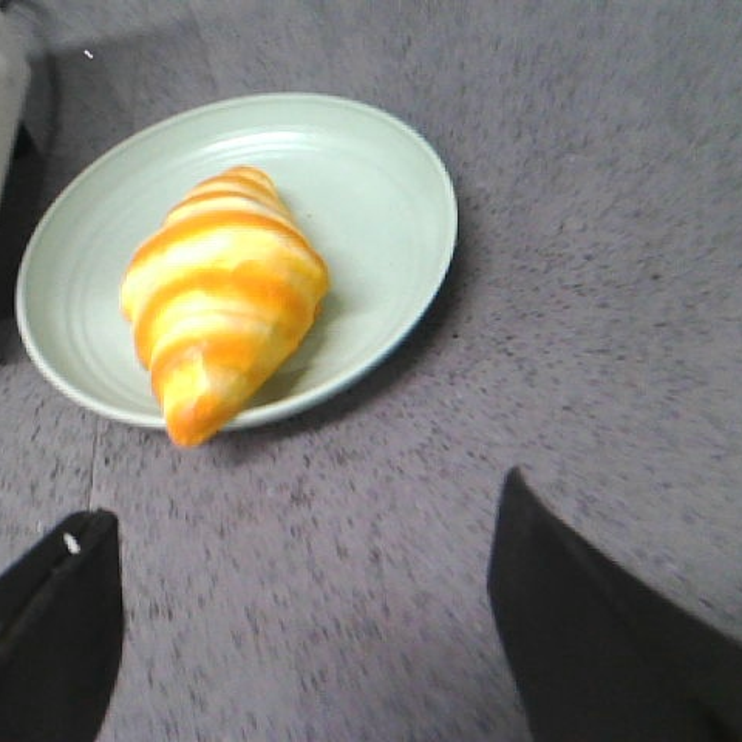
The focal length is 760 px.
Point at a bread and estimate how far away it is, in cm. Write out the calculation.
Position in the image: (226, 285)
Opposite edges: (147, 368), (292, 223)
Apparent size = sqrt((292 - 147)^2 + (368 - 223)^2) = 205 px
Real size ≈ 7.8 cm
Depth = focal length * real size / apparent size = 760 * 7.8 / 205 = 28.9 cm
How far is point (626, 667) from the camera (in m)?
0.073
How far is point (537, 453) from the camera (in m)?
0.274
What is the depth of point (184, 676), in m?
0.254
